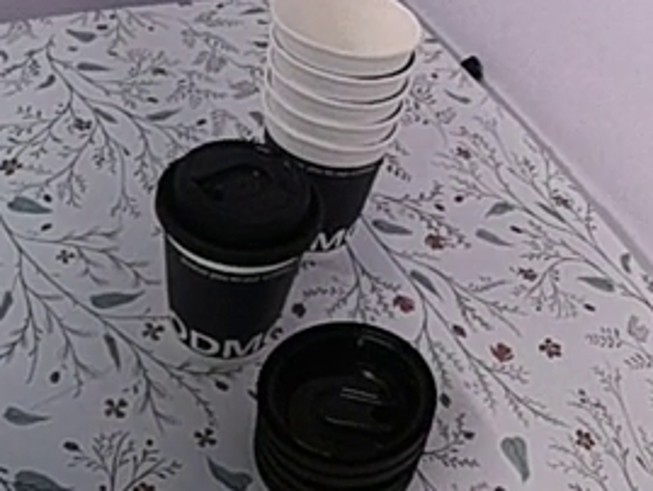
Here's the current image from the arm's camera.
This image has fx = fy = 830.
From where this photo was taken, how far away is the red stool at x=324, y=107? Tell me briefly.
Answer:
I can't tell, because I don't see any red stool.
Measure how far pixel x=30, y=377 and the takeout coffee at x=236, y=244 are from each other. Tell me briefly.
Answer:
Measured in 3D, the distance from pixel x=30, y=377 to the takeout coffee at x=236, y=244 is 15.6 centimeters.
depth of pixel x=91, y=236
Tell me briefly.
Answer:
In this image, the depth of pixel x=91, y=236 is roughly 54.9 centimeters.
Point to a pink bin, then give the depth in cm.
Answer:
This image doesn't seem to have a pink bin in it.
